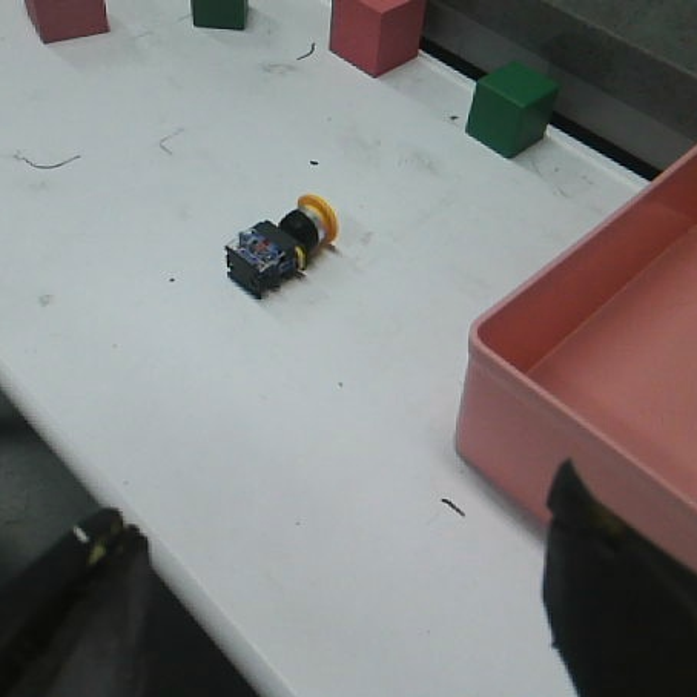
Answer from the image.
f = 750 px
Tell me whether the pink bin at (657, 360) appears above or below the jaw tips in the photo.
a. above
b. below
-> a
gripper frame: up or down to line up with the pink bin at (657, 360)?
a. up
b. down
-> b
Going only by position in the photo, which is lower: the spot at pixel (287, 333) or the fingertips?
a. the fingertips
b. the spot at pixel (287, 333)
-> a
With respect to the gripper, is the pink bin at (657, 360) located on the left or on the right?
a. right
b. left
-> a
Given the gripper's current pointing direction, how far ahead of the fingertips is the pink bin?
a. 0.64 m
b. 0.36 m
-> b
